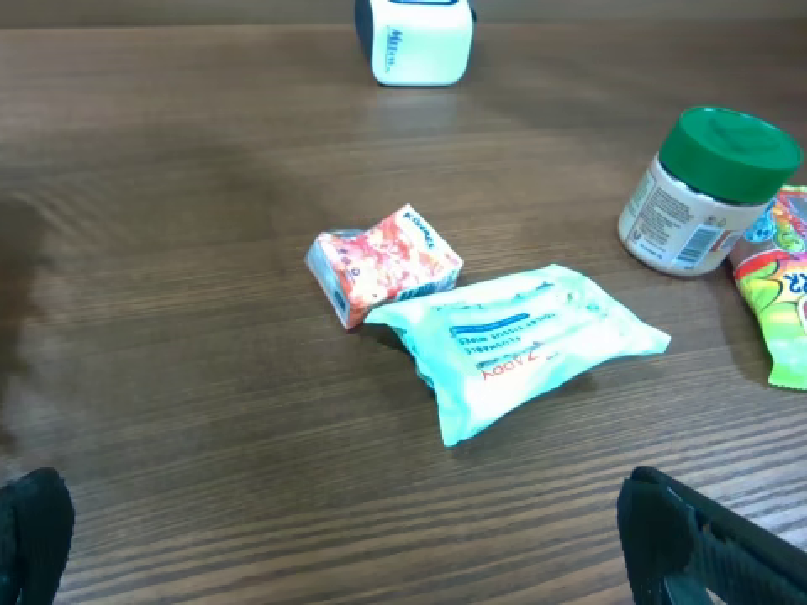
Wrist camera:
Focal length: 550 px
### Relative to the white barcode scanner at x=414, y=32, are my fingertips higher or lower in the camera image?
lower

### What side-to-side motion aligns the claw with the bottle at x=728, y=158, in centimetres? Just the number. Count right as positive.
+20.2

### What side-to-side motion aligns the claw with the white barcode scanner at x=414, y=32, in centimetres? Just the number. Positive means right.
+5.3

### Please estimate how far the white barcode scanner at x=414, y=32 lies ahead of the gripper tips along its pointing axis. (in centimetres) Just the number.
43.9

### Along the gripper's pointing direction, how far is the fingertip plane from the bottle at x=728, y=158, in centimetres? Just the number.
22.2

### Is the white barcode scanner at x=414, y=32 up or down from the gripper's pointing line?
up

